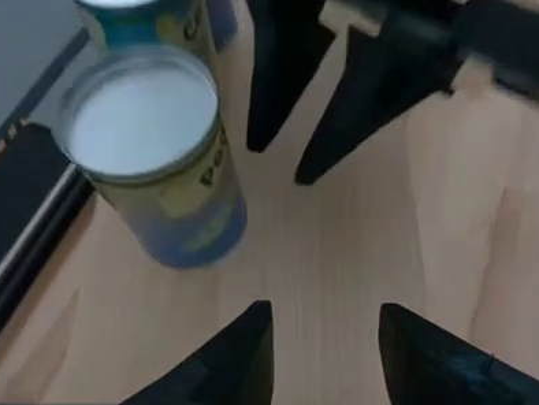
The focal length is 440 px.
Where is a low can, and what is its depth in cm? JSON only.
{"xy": [125, 22], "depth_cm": 21.3}
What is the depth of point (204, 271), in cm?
25.4
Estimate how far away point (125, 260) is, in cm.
25.8
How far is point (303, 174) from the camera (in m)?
0.211
